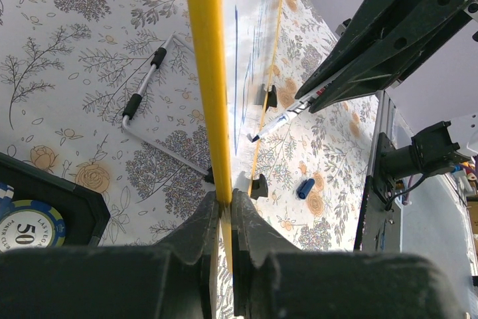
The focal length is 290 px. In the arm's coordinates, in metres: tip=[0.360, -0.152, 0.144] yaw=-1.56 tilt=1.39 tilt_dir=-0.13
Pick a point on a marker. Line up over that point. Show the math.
Marker: at (301, 106)
Going straight down, the gripper lands at: (135, 240)
Offset right in the picture: about 0.073 m
Offset up in the picture: about 0.096 m
Picture right, in the arm's axes = (cos(yaw), sin(yaw)) = (cos(-1.56), sin(-1.56)) = (0.011, -1.000)
Picture up, in the arm's axes = (-sin(yaw), cos(yaw)) = (1.000, 0.011)
Move = offset right * picture right + offset up * picture up = 0.073 * (0.011, -1.000) + 0.096 * (1.000, 0.011) = (0.097, -0.072) m
Target = tip + move = (0.360, -0.152) + (0.097, -0.072) = (0.457, -0.224) m
Distance to move = sqrt(0.097^2 + (-0.072)^2) = 0.121 m
Lined up before moving (within 0.02 m)? 0.121 >= 0.02, so no
